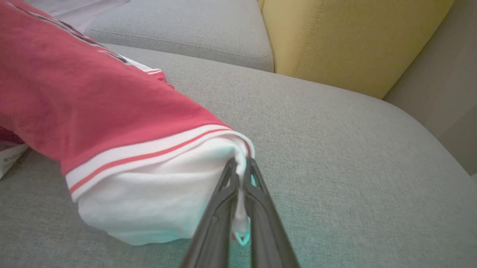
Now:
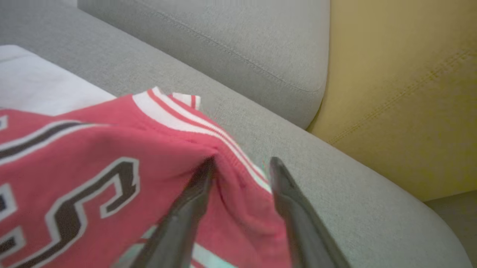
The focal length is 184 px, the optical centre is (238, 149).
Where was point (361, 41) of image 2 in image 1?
[283, 17]
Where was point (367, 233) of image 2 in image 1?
[310, 94]
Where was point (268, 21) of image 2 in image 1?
[217, 25]
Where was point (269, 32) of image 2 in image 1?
[220, 30]
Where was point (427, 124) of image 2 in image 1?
[334, 39]
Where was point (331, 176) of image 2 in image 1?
[280, 77]
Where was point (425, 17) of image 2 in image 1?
out of view
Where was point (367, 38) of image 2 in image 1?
[285, 13]
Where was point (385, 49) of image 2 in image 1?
[294, 11]
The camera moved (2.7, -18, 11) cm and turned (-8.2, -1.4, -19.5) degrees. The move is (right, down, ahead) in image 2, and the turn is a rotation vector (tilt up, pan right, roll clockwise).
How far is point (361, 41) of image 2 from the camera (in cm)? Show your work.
Same point in image 1: (283, 17)
Lens distortion: small
With the camera's turn undone = (283, 17) rotated by (8.2, 1.4, 19.5) degrees = (345, -1)
Parallax in y = -1 - 41 = -42 px
Pixels from centre = -1 - 149 = -150 px
Depth = (focal length * move down - pixels from centre * move ahead) / parallax = (184 * (-18) - (-150) * 11) / (-42) = (-3312 - (-1650)) / (-42) = -1662 / (-42) = 39.6 cm
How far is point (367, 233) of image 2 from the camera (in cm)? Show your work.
Same point in image 1: (310, 94)
Lens distortion: small
With the camera's turn undone = (310, 94) rotated by (8.2, 1.4, 19.5) degrees = (338, 94)
Parallax in y = 94 - 233 = -139 px
Pixels from centre = 94 - 149 = -55 px
Depth = (focal length * move down - pixels from centre * move ahead) / parallax = (184 * (-18) - (-55) * 11) / (-139) = (-3312 - (-605)) / (-139) = -2707 / (-139) = 19.5 cm
